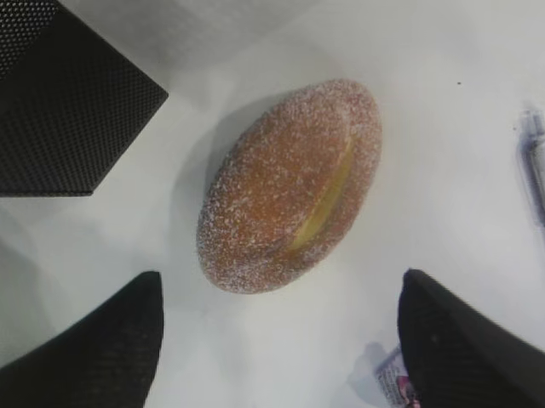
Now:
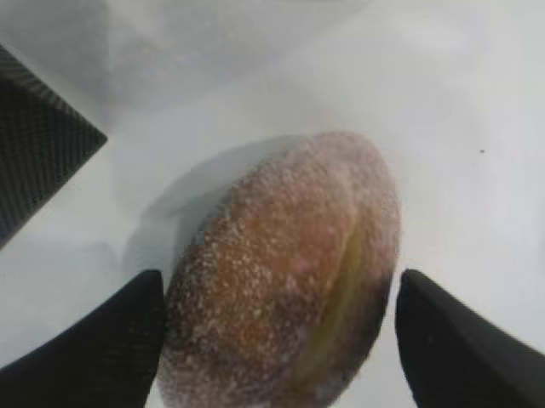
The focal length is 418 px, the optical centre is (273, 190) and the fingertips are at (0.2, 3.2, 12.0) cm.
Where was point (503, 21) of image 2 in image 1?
out of view
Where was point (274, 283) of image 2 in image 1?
[289, 179]
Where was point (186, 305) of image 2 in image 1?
[228, 186]
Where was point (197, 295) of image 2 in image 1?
[237, 180]
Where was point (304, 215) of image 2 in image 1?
[314, 136]
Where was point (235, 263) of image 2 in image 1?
[264, 162]
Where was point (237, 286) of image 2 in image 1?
[264, 177]
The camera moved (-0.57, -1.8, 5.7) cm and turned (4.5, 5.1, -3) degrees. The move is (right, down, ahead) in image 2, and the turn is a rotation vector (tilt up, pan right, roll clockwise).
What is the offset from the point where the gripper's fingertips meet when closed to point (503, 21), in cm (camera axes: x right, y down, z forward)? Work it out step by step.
Match in image 1: out of view, so can't triangulate
Depth by eye ≈ 18.1 cm
Right of the camera = (x - centre x) · depth / focal length = (503 - 273) · 18.1 / 418 = 10.0 cm
Down from the camera = (y - centre y) · depth / focal length = (21 - 190) · 18.1 / 418 = -7.3 cm
From the fingertips = (right, down, depth) - fingertips = (10.0, -7.3, 18.1) - (0.2, 3.2, 12.0) = (9.8, -10.5, 6.1) cm
Between the fingers? no
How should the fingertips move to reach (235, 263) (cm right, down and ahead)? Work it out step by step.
Match in image 1: (264, 162)
Lens distortion: small
Corrected for the turn = (264, 162) rotated by (-4.5, -5.1, 3) degrees = (227, 193)
Parallax in y = 193 - 263 = -70 px
Pixels from centre = 193 - 190 = 3 px
Depth = (focal length · move down - pixels from centre · move ahead) / parallax = (418 · (-1.8) - 3 · 5.7) / (-70) = (-752.4 - 17.1) / (-70) = -769.5 / (-70) = 11.0 cm
Right of the camera = (x - centre x) · depth / focal length = (235 - 273) · 11.0 / 418 = -1.0 cm
Down from the camera = (y - centre y) · depth / focal length = (263 - 190) · 11.0 / 418 = 1.9 cm
From the fingertips = (right, down, depth) - fingertips = (-1.0, 1.9, 11.0) - (0.2, 3.2, 12.0) = (-1.2, -1.3, -1.0) cm
Between the fingers? maybe
